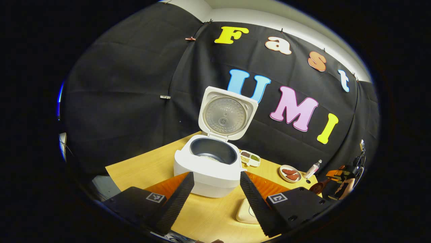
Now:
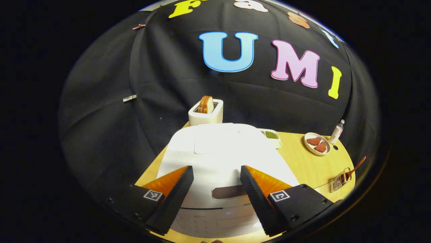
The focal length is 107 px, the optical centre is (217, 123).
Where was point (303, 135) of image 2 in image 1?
[280, 166]
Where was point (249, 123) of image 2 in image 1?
[243, 148]
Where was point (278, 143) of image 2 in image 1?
[257, 164]
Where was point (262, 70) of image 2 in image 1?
[264, 110]
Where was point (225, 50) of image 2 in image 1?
[243, 88]
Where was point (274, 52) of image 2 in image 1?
[279, 96]
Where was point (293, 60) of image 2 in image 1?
[291, 105]
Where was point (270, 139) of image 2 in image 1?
[252, 160]
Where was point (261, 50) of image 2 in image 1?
[269, 93]
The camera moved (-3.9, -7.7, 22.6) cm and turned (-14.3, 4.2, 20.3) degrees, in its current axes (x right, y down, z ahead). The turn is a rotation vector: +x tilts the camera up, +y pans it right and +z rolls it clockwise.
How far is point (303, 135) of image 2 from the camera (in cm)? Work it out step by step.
Same point in image 1: (280, 166)
Lens distortion: too large to triangulate
Depth by eye: about 55.0 cm
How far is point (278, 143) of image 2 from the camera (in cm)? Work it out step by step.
Same point in image 1: (257, 164)
Lens distortion: too large to triangulate
Depth by eye: about 48.2 cm
